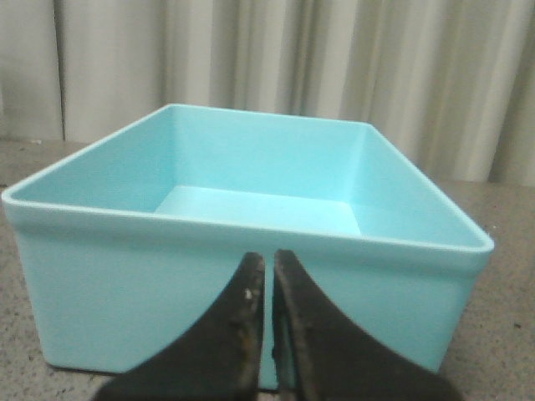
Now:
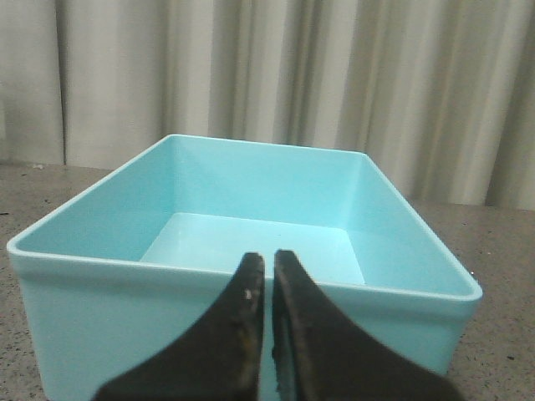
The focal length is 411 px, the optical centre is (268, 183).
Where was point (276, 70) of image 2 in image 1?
[278, 42]
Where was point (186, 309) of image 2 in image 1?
[188, 263]
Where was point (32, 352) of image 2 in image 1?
[31, 316]
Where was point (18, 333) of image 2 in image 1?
[17, 298]
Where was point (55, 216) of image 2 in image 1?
[52, 173]
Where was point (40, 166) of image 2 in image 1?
[39, 141]
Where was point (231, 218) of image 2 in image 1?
[232, 191]
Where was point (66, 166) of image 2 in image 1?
[65, 142]
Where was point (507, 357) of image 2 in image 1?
[514, 325]
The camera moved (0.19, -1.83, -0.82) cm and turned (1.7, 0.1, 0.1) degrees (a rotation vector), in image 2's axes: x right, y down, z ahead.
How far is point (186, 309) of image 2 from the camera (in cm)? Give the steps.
Match in image 1: (188, 263)
Lens distortion: small
With the camera's turn undone = (188, 263) rotated by (-1.7, -0.1, -0.1) degrees = (187, 276)
Parallax in y = 276 - 309 = -33 px
Pixels from centre = 276 - 183 = 93 px
Depth = (focal length * move down - pixels from centre * move ahead) / parallax = (411 * (-1.83) - 93 * (-0.82)) / (-33) = (-752.13 - (-76.26)) / (-33) = -675.87 / (-33) = 20.5 cm
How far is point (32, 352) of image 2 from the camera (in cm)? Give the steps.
Match in image 1: (31, 316)
Lens distortion: small
With the camera's turn undone = (31, 316) rotated by (-1.7, -0.1, -0.1) degrees = (28, 330)
Parallax in y = 330 - 352 = -22 px
Pixels from centre = 330 - 183 = 147 px
Depth = (focal length * move down - pixels from centre * move ahead) / parallax = (411 * (-1.83) - 147 * (-0.82)) / (-22) = (-752.13 - (-120.54)) / (-22) = -631.59 / (-22) = 28.7 cm
